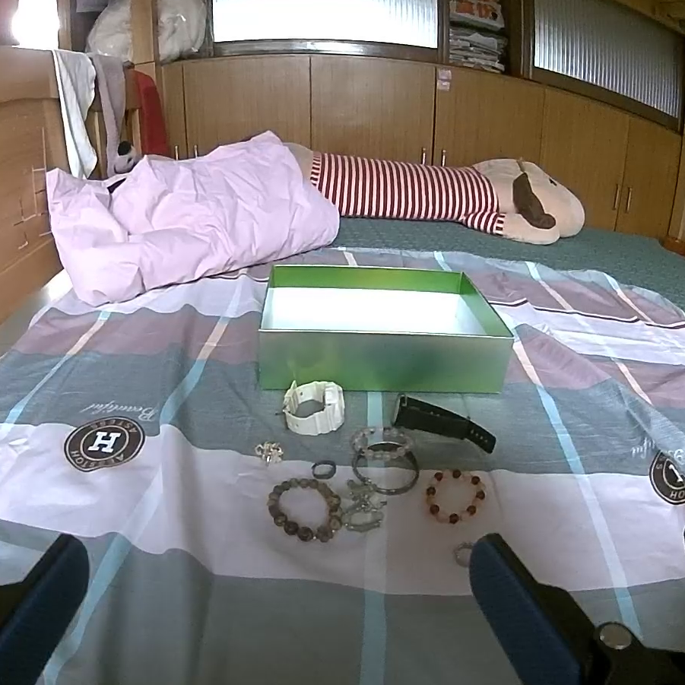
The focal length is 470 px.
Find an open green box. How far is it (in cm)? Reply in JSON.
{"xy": [382, 357], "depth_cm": 46.6}
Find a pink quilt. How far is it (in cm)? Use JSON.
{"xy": [194, 216], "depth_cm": 74.4}
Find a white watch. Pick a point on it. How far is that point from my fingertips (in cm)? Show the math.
Where the fingertips would meet: at (276, 526), depth ≈ 13.1 cm
White watch: at (312, 408), depth ≈ 46.7 cm
Forward = object depth − fingertip depth = 46.7 − 13.1 = 33.6 cm
Right of the fingertips ≈ 3.5 cm
Down from the fingertips ≈ -3.1 cm
Total distance = √(forward² + right² + down²) = √(33.6² + 3.5² + (-3.1)²) = 33.9 cm
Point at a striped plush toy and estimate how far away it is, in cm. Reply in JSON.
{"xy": [438, 196], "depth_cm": 108.6}
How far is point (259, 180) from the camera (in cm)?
82.8
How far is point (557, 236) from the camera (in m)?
0.995
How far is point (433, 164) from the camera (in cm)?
125.3
